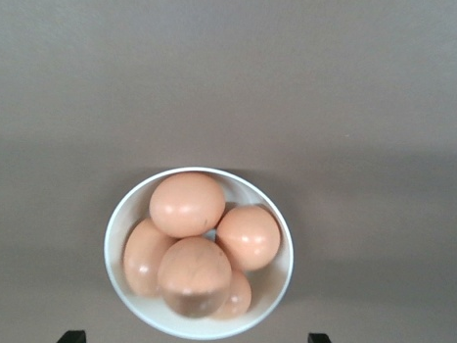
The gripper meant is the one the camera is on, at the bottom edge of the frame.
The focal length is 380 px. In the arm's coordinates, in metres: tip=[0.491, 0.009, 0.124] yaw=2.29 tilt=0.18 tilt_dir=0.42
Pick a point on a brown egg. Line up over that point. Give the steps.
Brown egg: pixel (196, 270)
Going straight down, the gripper lands at: (210, 282)
Error right in the picture ≈ -0.008 m
Error up in the picture ≈ 0.006 m
Picture right, in the arm's axes = (cos(yaw), sin(yaw)) = (cos(2.29), sin(2.29)) = (-0.659, 0.752)
Picture up, in the arm's axes = (-sin(yaw), cos(yaw)) = (-0.752, -0.659)
Move = error right · picture right + error up · picture up = -0.008 · (-0.659, 0.752) + 0.006 · (-0.752, -0.659) = (0.001, -0.010) m
Goal = tip + move = (0.491, 0.009) + (0.001, -0.010) = (0.492, -0.001) m
Distance to move = √(0.001² + (-0.010)²) = 0.010 m
Lined up already (within 0.02 m)? 0.010 < 0.02, so yes
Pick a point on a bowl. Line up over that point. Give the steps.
Bowl: pixel (269, 280)
Going straight down, the gripper lands at: (210, 282)
Error right in the picture ≈ 0.037 m
Error up in the picture ≈ -0.020 m
Picture right, in the arm's axes = (cos(yaw), sin(yaw)) = (cos(2.29), sin(2.29)) = (-0.659, 0.752)
Picture up, in the arm's axes = (-sin(yaw), cos(yaw)) = (-0.752, -0.659)
Move = error right · picture right + error up · picture up = 0.037 · (-0.659, 0.752) + (-0.020) · (-0.752, -0.659) = (-0.009, 0.041) m
Goal = tip + move = (0.491, 0.009) + (-0.009, 0.041) = (0.482, 0.050) m
Distance to move = √((-0.009)² + 0.041²) = 0.042 m
Lined up already (within 0.02 m)? 0.042 ≥ 0.02, so no
